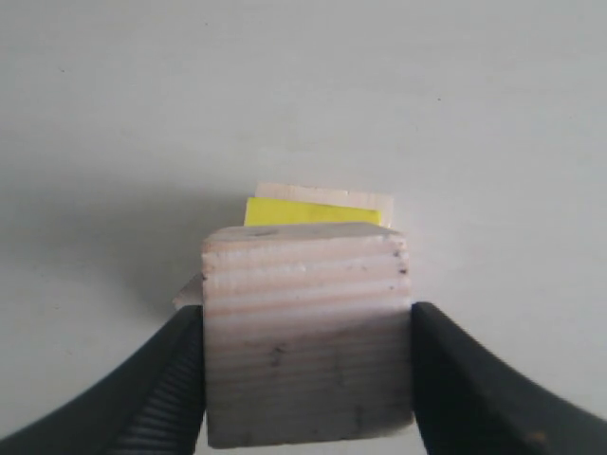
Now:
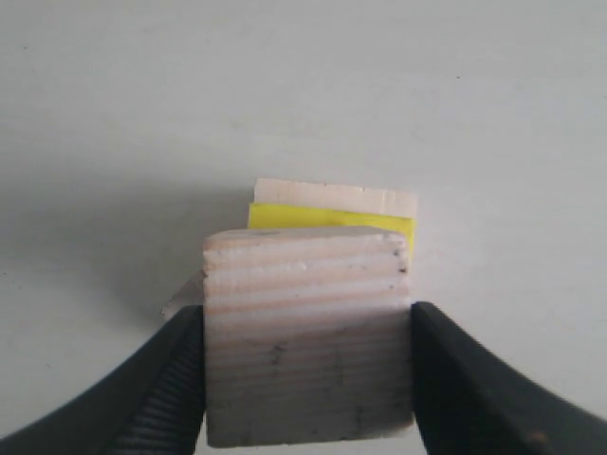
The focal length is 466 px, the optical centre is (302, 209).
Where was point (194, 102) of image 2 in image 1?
[205, 117]
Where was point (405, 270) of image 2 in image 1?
moved
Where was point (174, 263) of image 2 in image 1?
[184, 260]
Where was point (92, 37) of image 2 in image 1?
[117, 59]
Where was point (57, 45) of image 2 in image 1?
[86, 66]
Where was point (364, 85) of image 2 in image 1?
[355, 105]
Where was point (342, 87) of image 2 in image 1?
[336, 106]
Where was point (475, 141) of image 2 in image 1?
[453, 155]
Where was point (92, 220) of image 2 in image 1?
[112, 220]
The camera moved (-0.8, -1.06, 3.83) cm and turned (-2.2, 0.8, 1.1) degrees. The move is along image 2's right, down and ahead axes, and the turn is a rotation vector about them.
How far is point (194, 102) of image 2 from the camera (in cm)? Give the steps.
Match in image 1: (205, 117)
Lens distortion: small
Corrected for the turn = (205, 117) rotated by (2.2, -0.8, -1.1) degrees = (195, 100)
Shift in y = 100 - 102 = -2 px, too small to triangulate
Depth ≈ 32.6 cm
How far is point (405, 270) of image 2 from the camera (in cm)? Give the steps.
Match in image 1: it moved, so can't triangulate
Depth ≈ 10.9 cm
